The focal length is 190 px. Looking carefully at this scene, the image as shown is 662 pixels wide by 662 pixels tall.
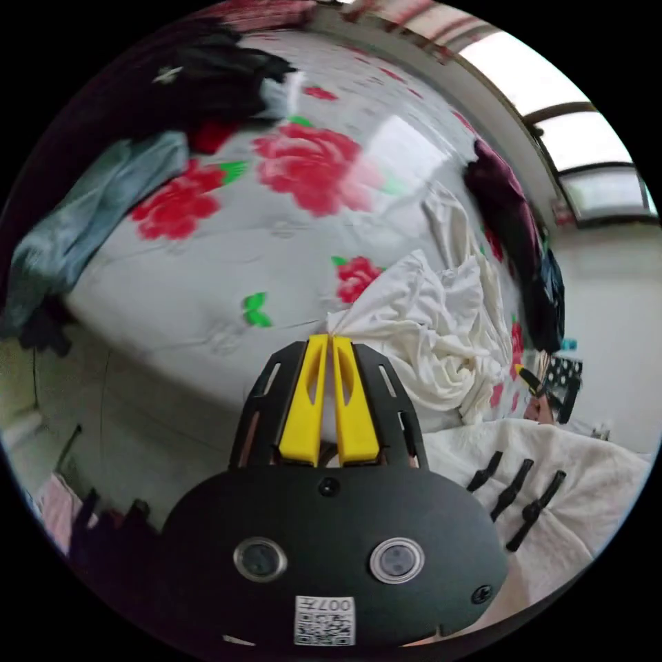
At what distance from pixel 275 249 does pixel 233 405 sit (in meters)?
0.21

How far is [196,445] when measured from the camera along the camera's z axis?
0.640 feet

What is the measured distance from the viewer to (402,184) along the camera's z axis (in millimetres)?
320

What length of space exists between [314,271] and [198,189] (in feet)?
0.71

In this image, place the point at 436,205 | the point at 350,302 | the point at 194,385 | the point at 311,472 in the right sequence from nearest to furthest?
the point at 311,472 → the point at 194,385 → the point at 350,302 → the point at 436,205

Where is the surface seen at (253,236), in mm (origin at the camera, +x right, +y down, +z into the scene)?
(-106, -131, 221)

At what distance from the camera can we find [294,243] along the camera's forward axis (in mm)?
241

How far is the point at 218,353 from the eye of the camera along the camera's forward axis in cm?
20.6

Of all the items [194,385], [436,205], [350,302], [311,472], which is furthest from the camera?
[436,205]

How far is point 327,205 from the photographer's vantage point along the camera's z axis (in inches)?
10.13

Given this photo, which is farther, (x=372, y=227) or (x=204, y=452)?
(x=372, y=227)

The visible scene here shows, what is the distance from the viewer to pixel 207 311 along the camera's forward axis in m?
0.20

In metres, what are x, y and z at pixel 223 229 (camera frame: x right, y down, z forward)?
(-0.145, -0.139, 0.205)

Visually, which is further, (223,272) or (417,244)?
(417,244)

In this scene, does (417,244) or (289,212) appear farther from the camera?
(417,244)

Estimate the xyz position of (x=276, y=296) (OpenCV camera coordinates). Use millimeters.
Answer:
(-72, -50, 233)

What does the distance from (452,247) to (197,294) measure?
50.2 cm

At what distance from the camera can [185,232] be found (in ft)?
0.61

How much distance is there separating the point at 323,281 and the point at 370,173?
253mm

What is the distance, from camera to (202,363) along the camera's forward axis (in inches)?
7.85

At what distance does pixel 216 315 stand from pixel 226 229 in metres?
0.11

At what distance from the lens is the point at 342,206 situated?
26.6 centimetres

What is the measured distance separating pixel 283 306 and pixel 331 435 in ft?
0.63
